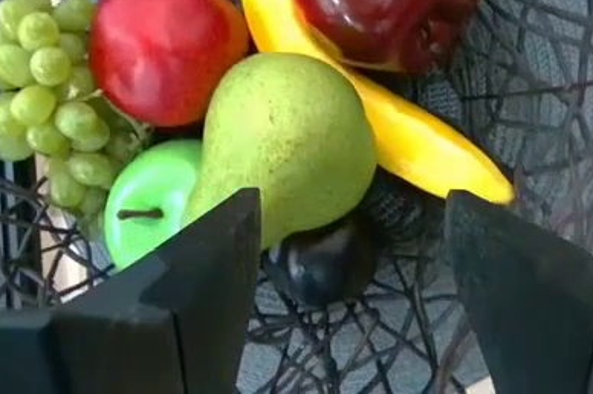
Does the green apple at (150, 203) fall inside the left half of the frame? yes
For a person standing where the camera is and facing the same way, which hand, right or left, is nearer to the green apple at (150, 203)? left
With image rows numbered from the top starting at zero, is the row number of the pear at (288, 142) larger than that of the green apple at (150, 203)? no
